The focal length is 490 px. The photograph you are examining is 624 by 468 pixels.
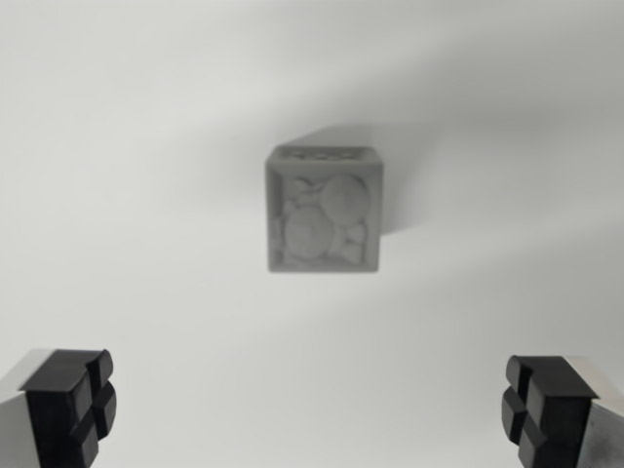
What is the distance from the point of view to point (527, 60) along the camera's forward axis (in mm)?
259

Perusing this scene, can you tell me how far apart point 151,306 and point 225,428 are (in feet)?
0.320

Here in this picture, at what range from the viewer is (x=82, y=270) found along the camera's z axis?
29.7 centimetres

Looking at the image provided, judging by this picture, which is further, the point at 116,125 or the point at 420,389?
the point at 420,389

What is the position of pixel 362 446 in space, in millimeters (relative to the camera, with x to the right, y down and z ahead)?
(29, 141, 333)

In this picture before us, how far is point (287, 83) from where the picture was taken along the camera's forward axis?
0.865ft

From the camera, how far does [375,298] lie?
0.301m

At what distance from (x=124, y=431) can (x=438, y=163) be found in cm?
26.6

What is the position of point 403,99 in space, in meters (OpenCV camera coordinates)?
(0.045, -0.073, 0.266)

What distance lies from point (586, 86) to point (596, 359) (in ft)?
0.548

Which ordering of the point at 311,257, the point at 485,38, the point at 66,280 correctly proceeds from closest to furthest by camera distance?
1. the point at 311,257
2. the point at 485,38
3. the point at 66,280

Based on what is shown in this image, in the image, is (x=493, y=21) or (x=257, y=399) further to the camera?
(x=257, y=399)

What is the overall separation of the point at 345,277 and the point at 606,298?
157mm

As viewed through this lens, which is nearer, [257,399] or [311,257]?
[311,257]

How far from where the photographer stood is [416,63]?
26.0 centimetres

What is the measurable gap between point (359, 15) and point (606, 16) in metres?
0.125

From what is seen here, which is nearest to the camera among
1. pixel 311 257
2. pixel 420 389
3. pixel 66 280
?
pixel 311 257

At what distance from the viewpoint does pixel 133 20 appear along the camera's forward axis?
255 millimetres

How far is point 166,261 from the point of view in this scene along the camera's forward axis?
295mm

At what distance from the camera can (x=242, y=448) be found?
33.5 centimetres

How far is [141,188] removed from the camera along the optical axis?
0.282 m

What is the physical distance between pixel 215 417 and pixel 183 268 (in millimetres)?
106

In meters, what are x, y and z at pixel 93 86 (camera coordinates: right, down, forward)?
(-0.121, -0.080, 0.265)
